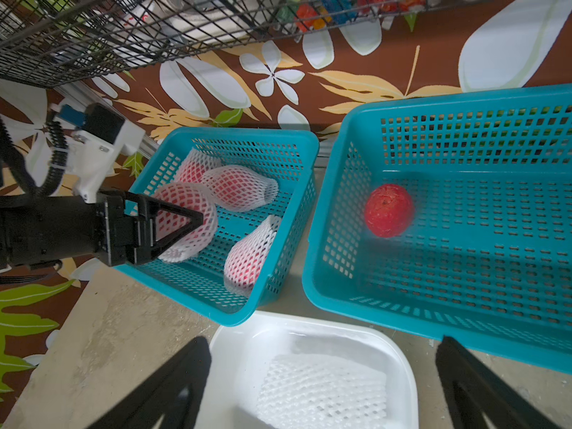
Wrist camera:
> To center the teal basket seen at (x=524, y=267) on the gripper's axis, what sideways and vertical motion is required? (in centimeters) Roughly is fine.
right 24 cm, down 9 cm
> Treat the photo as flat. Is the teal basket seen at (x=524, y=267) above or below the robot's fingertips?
above
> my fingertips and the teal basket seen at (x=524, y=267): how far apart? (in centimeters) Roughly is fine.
30 cm
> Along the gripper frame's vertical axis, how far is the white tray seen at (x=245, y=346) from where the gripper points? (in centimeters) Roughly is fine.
down 22 cm
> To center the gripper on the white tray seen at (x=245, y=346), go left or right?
left
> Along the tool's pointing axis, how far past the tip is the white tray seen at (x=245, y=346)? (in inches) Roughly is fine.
7 in
